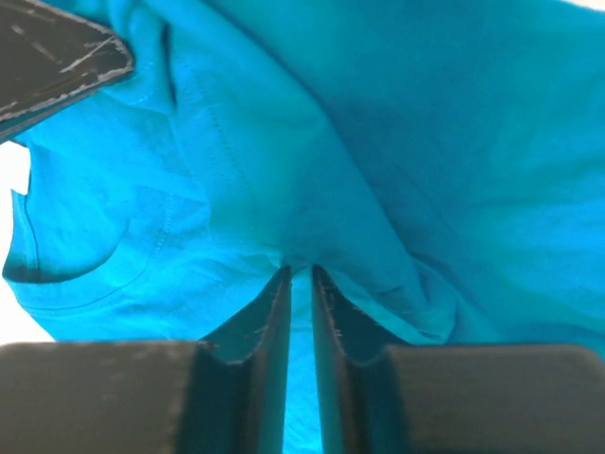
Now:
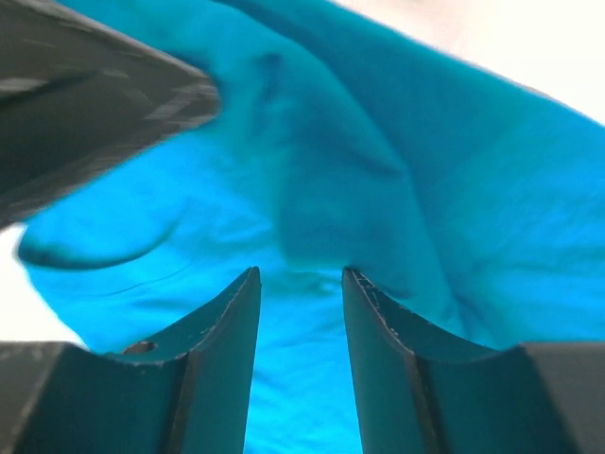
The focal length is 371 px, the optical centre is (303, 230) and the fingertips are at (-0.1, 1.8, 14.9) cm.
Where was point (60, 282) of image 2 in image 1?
[45, 296]
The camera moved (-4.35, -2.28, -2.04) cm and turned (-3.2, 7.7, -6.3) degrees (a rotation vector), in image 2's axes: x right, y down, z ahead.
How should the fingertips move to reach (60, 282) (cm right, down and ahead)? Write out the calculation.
Same point in image 1: (45, 296)
Lens distortion: small
With the camera's turn undone = (45, 296) rotated by (3.2, -7.7, 6.3) degrees = (-40, 247)
Shift in x = -40 - 60 = -100 px
Pixels from centre = -40 - 303 = -343 px
Depth = (focal length * move right - pixels from centre * move ahead) / shift = (371 * (-4.35) - (-343) * (-2.04)) / (-100) = (-1613.85 - 699.72) / (-100) = -2313.57 / (-100) = 23.1 cm
Right of the camera: about -15.3 cm
Down from the camera: about 3.3 cm
From the fingertips = (right, down, depth) - fingertips = (-15.3, 3.3, 23.1) - (-0.1, 1.8, 14.9) = (-15.2, 1.5, 8.2) cm
Would closing now pinch that exact spot? no
